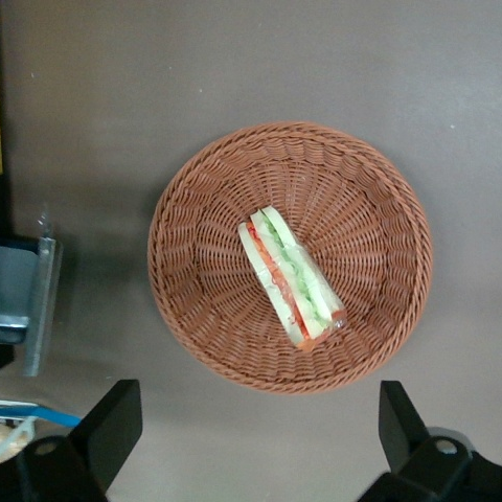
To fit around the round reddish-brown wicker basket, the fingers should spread 29 cm.
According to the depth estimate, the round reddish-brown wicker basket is 42 cm from the camera.
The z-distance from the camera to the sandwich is 38 cm.
